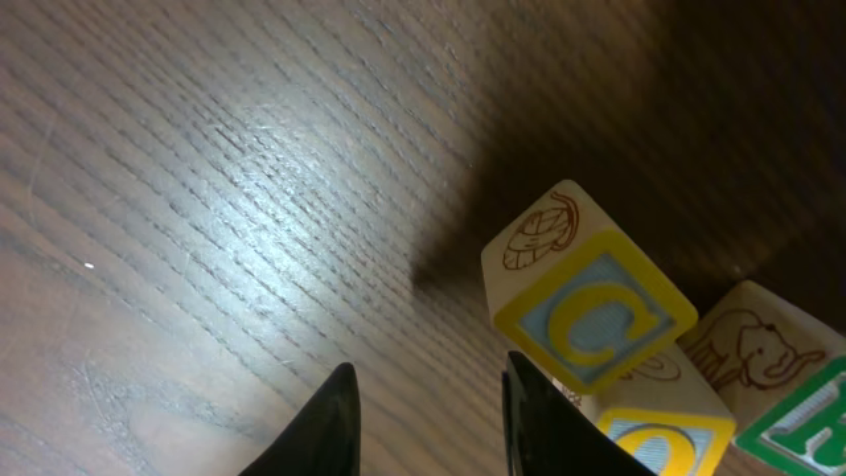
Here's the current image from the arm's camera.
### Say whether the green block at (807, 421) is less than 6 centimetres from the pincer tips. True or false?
False

